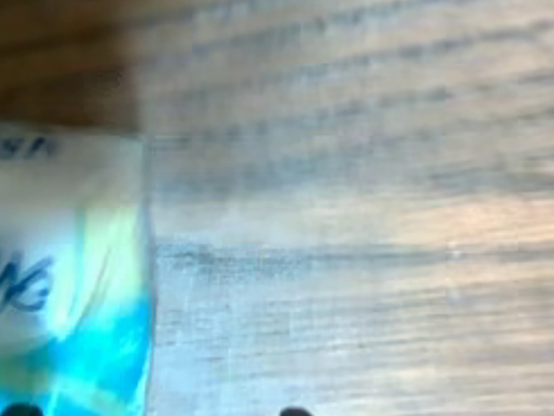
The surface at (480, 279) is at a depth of 13 cm.
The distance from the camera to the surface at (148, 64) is 10 cm.
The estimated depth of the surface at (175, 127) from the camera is 11 cm.
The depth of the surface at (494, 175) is 12 cm.
